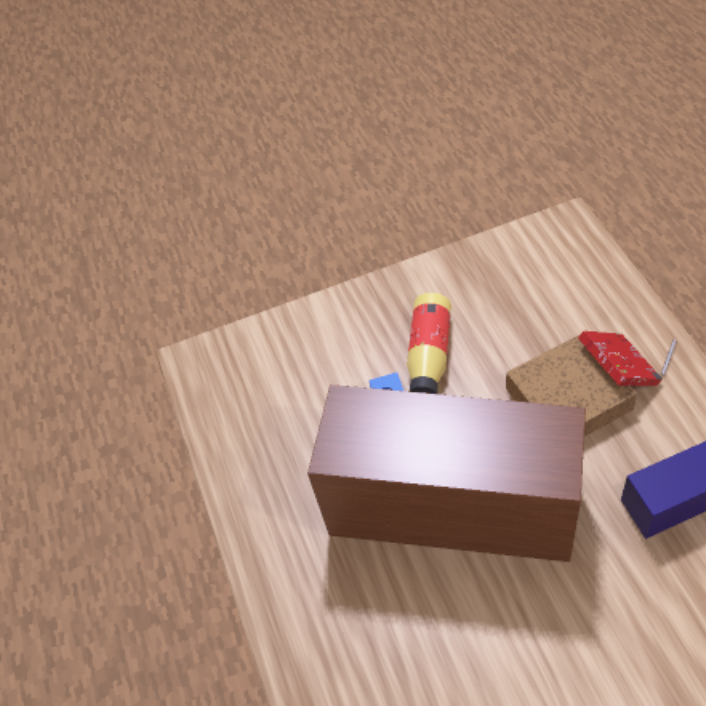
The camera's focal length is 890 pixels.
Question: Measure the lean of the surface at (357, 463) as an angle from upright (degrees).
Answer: 90 degrees.

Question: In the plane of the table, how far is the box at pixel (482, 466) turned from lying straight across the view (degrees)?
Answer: 11 degrees.

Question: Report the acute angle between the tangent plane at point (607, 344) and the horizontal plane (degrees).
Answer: 37 degrees.

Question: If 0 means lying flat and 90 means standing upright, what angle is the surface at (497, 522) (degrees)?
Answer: 90 degrees.

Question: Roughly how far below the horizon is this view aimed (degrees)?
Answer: 53 degrees.

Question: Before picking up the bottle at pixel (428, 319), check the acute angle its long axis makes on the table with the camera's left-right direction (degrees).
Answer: 82 degrees.

